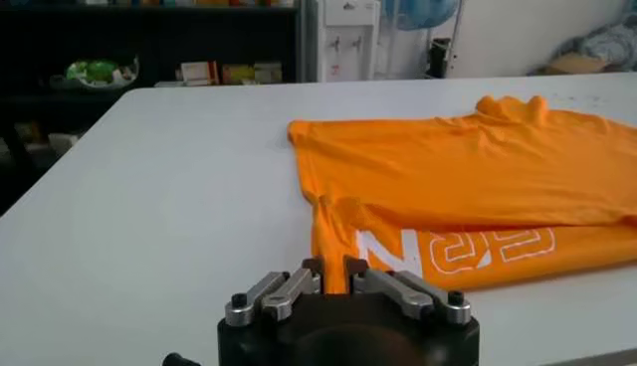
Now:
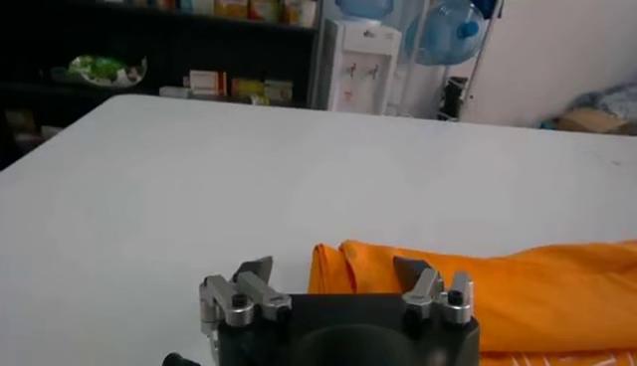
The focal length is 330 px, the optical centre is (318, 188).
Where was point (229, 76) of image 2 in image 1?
[219, 64]
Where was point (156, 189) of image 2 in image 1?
[184, 159]
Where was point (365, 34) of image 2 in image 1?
[345, 7]
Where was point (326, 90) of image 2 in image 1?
[314, 68]
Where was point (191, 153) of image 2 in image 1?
[205, 130]
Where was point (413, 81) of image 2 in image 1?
[397, 47]
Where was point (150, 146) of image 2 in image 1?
[170, 128]
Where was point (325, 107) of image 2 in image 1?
[315, 81]
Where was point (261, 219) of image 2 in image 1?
[270, 171]
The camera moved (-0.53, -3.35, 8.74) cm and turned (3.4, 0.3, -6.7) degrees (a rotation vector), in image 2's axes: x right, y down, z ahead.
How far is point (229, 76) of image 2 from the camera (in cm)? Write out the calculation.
Same point in image 1: (219, 64)
Lens distortion: small
With the camera's turn undone = (219, 64) rotated by (-3.4, -0.3, 6.7) degrees = (233, 75)
Disparity in x = 233 - 229 = 4 px, too small to triangulate
Depth by eye ~ 171.4 cm
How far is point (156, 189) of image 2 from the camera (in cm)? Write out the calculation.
Same point in image 1: (184, 159)
Lens distortion: small
With the camera's turn undone = (184, 159) rotated by (-3.4, -0.3, 6.7) degrees = (186, 163)
Disparity in x = 186 - 156 = 30 px
Pixels from centre = 186 - 318 = -132 px
Depth = (focal length * move right - pixels from centre * move ahead) / disparity = (330 * (-0.53) - (-132) * 8.74) / 30 = (-174.9 - (-1153.68)) / 30 = 978.78 / 30 = 32.6 cm
